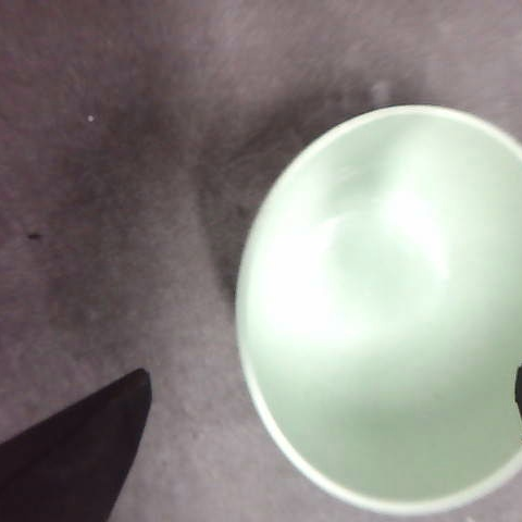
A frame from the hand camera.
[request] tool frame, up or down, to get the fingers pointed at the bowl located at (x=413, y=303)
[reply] down
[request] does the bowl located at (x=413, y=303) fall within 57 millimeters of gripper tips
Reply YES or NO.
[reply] NO
